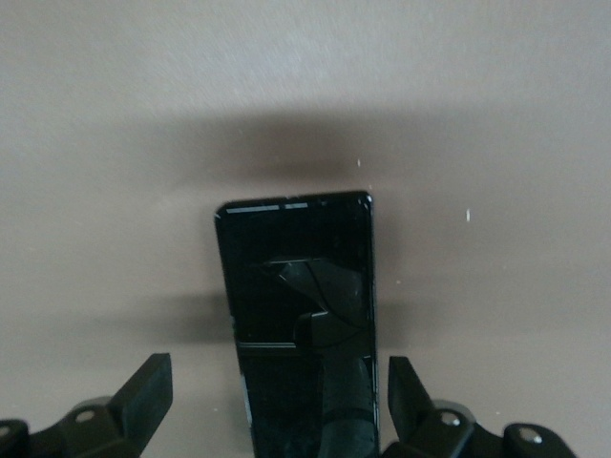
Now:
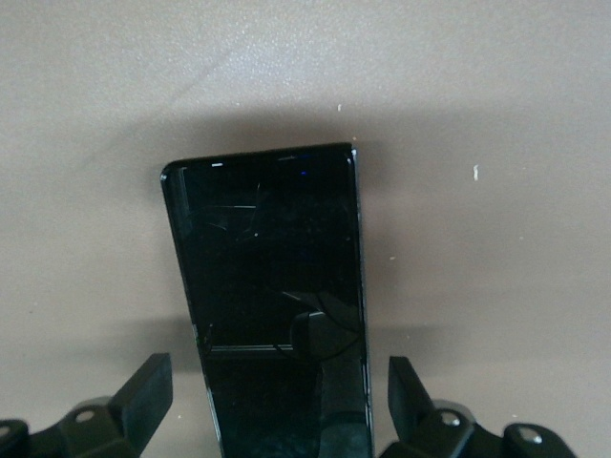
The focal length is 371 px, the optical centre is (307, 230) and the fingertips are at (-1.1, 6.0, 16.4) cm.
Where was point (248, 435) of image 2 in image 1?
[276, 423]
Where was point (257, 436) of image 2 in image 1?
[283, 425]
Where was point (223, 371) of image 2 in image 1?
[256, 367]
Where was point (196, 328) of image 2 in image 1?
[235, 333]
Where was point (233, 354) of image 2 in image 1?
[262, 351]
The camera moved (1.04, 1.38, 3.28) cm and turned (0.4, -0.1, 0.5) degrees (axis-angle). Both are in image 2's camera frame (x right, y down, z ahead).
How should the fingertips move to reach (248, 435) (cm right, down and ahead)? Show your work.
Match in image 1: (276, 423)
Lens distortion: small
Corrected for the turn = (276, 423) rotated by (-0.4, 0.1, -0.5) degrees = (278, 427)
Parallax in x = 278 − 248 = 30 px
Pixels from centre = 278 − 307 = -29 px
Depth = (focal length × move right − pixels from centre × move ahead) / parallax = (371 × 1.04 − (-29) × 3.28) / 30 = (385.84 − (-95.12)) / 30 = 480.96 / 30 = 16.0 cm
Right of the camera ≈ -2.6 cm
Down from the camera ≈ 9.0 cm
Offset = (right, down, depth) − fingertips = (-2.6, 9.0, 16.0) − (-1.1, 6.0, 16.4) = (-1.5, 3.0, -0.4) cm
Is that point where the fingertips would close? no
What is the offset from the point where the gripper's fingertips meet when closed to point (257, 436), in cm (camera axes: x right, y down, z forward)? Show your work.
Match in image 1: (283, 425)
Lens distortion: small
Corrected for the turn = (283, 425) rotated by (-0.4, 0.1, -0.5) degrees = (285, 428)
Parallax in x = 285 − 257 = 28 px
Pixels from centre = 285 − 307 = -22 px
Depth = (focal length × move right − pixels from centre × move ahead) / parallax = (371 × 1.04 − (-22) × 3.28) / 28 = (385.84 − (-72.16)) / 28 = 458 / 28 = 16.4 cm
Right of the camera = (x − centre x) × depth / focal length = (257 − 307) × 16.4 / 371 = -2.2 cm
Down from the camera = (y − centre y) × depth / focal length = (436 − 230) × 16.4 / 371 = 9.1 cm
Offset = (right, down, depth) − fingertips = (-2.2, 9.1, 16.4) − (-1.1, 6.0, 16.4) = (-1.1, 3.1, 0.0) cm
Is that point where the fingertips would close? no
